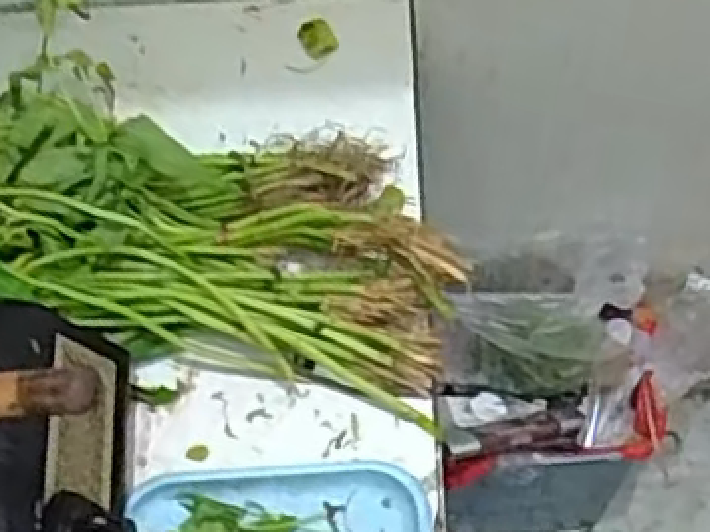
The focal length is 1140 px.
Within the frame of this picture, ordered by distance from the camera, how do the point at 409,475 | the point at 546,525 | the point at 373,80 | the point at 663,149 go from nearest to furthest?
the point at 409,475 < the point at 373,80 < the point at 663,149 < the point at 546,525

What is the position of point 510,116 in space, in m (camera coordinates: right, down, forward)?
(0.154, -0.147, 1.135)

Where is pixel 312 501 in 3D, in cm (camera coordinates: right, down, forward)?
(-2.8, 15.2, 73.0)

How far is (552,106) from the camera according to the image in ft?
3.71

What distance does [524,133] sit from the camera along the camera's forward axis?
3.785 feet

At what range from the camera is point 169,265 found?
30.16 inches

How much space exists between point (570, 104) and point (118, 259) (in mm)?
542

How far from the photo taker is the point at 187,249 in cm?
81.4

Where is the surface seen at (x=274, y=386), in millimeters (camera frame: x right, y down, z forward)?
(-55, 82, 781)

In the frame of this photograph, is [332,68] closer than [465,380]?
Yes

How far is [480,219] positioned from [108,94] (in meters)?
0.44

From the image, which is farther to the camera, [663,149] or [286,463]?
[663,149]

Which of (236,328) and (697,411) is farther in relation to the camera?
(697,411)

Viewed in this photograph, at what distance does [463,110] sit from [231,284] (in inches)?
16.94

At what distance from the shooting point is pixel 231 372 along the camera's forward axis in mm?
785

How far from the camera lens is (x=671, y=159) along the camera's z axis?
1.21 m

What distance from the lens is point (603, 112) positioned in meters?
1.16

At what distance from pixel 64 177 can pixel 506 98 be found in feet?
1.64

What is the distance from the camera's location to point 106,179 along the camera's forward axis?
771mm

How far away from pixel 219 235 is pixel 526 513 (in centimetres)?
90.1

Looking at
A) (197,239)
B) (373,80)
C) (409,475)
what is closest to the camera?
(409,475)

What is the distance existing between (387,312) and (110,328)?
0.613 feet

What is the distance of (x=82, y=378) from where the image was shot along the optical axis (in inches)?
19.75
